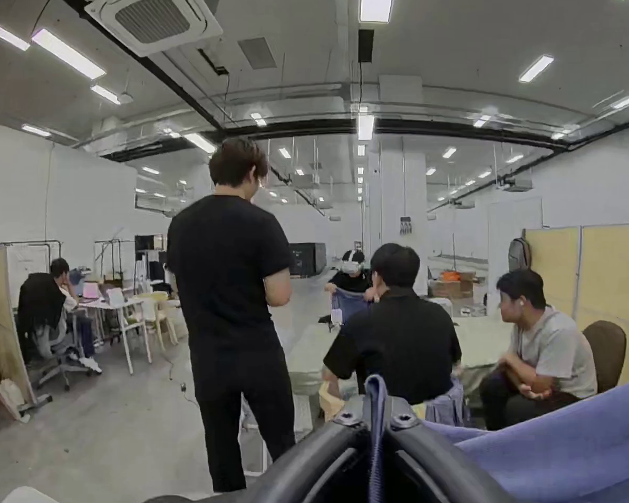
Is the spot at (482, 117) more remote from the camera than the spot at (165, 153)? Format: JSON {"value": false}
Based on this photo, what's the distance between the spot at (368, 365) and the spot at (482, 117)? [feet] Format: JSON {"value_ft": 21.9}
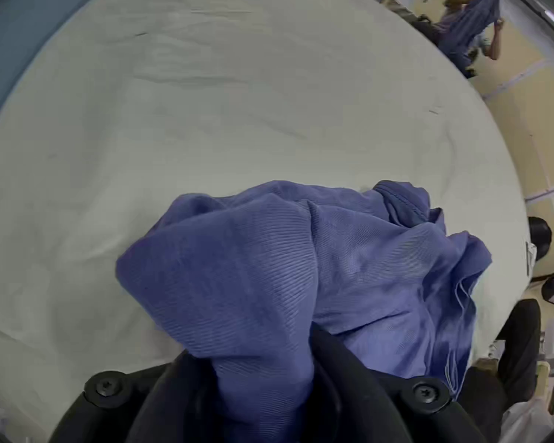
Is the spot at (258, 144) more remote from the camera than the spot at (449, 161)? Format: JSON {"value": false}
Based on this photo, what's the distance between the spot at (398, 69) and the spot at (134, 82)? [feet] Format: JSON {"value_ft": 1.3}
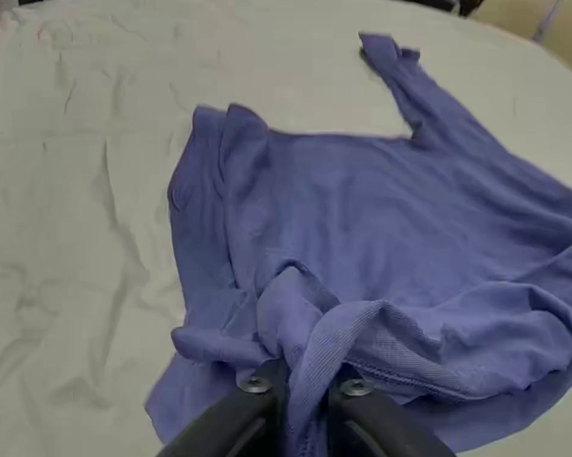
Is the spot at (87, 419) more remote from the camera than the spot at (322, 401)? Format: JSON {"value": true}
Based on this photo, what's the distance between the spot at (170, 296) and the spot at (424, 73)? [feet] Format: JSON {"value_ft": 1.7}
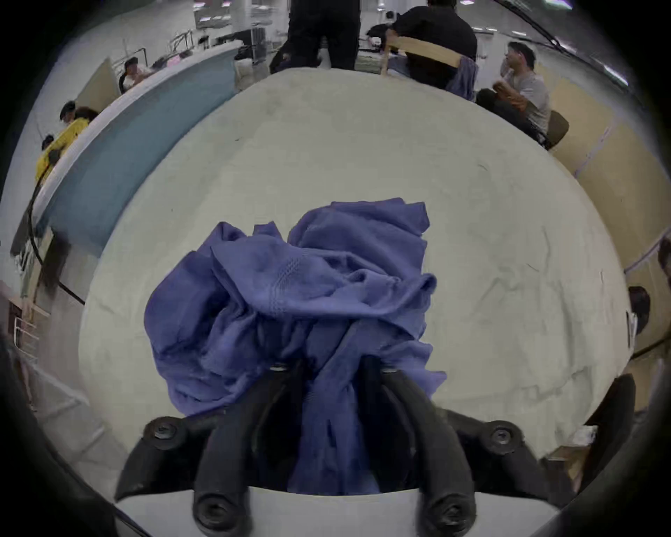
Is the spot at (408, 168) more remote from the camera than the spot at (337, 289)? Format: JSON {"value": true}
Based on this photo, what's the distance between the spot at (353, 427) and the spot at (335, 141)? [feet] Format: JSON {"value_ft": 1.1}
